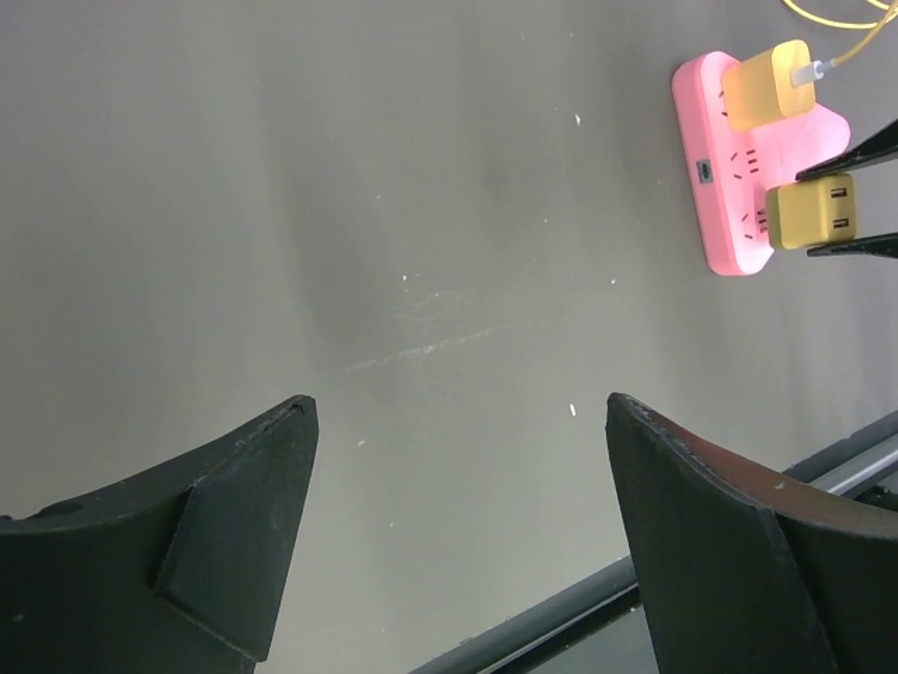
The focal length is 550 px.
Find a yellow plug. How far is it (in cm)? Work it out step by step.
Position in the image: (815, 211)
Edges: (807, 182), (816, 243)
Size in pixels = √((816 - 807)² + (243 - 182)²) = 62 px
True size ≈ 3.7 cm
Distance from the camera = focal length · true size / size in pixels = 550 · 3.7 / 62 = 32.8 cm
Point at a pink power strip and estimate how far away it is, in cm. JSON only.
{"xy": [734, 167], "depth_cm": 36.3}
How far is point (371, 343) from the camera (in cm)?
29.7
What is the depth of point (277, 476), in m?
0.118
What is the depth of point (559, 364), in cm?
35.2
